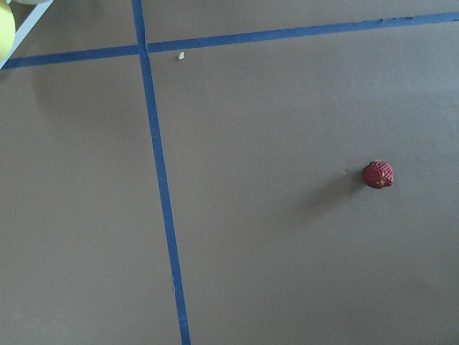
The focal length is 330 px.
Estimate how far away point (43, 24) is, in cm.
34.1
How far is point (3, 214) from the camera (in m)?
0.35
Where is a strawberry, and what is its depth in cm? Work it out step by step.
Location: (378, 174)
Edges: (377, 161), (377, 188)
Span in the image = 188 - 161 = 27 px
True span ~ 3.0 cm
Distance = focal length * true span / span in the image = 330 * 3.0 / 27 = 36.7 cm
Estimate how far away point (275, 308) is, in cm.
38.6
